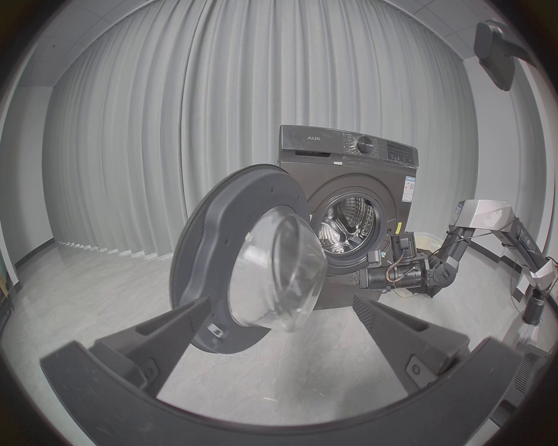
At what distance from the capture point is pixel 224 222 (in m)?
0.211

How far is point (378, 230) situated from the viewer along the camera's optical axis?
59.8 centimetres

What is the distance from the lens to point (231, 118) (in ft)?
2.820

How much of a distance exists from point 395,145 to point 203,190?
1.181 meters

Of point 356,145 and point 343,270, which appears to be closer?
point 356,145

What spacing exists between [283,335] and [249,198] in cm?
67.6

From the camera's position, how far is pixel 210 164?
941mm

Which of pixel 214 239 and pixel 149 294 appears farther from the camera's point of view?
pixel 149 294

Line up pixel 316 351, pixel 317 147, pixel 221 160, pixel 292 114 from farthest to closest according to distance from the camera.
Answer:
pixel 221 160 > pixel 292 114 > pixel 316 351 > pixel 317 147

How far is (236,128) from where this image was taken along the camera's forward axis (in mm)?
870

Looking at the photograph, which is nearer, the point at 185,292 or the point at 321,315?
the point at 185,292

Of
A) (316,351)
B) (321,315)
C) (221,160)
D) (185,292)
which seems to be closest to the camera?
(185,292)

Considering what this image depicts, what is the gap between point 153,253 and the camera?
1.161 metres

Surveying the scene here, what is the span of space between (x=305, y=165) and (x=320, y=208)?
170 millimetres

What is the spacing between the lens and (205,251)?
20.6 cm

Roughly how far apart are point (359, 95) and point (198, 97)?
1154mm

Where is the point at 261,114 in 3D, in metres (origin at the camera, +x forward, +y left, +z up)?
(0.868, 0.112, 0.724)

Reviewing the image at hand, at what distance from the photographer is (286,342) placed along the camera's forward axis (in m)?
0.570

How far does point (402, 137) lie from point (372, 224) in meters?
0.947

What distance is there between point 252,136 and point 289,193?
32.38 inches

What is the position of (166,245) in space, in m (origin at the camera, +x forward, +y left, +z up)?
(1.149, 0.991, -0.203)

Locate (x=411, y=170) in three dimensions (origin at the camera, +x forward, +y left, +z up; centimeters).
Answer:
(49.2, -56.1, 22.3)

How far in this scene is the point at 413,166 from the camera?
478 millimetres
